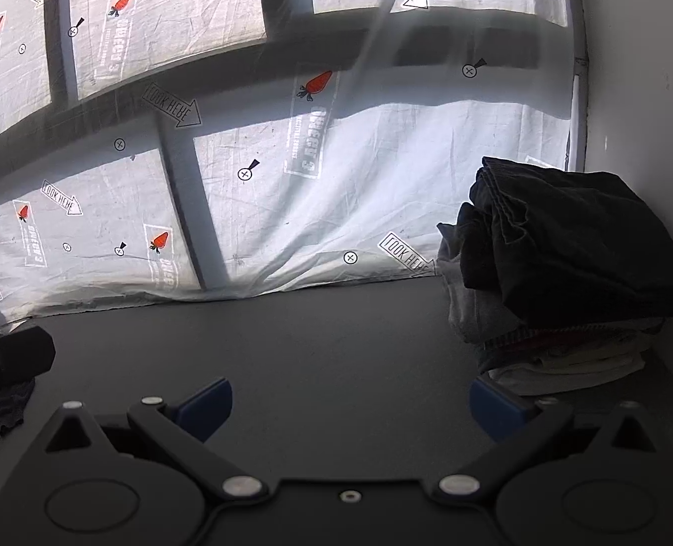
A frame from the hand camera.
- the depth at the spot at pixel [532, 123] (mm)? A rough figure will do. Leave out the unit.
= 608
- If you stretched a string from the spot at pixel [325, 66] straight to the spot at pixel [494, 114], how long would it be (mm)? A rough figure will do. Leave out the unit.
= 327
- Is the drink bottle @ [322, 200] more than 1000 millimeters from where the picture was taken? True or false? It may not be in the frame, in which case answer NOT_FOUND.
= NOT_FOUND
